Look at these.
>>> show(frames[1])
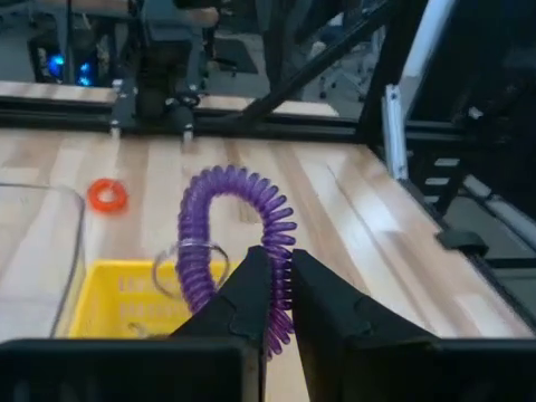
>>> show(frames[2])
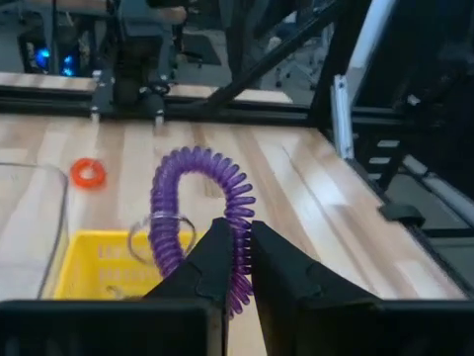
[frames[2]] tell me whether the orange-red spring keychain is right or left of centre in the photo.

left

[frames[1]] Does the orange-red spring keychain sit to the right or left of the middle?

left

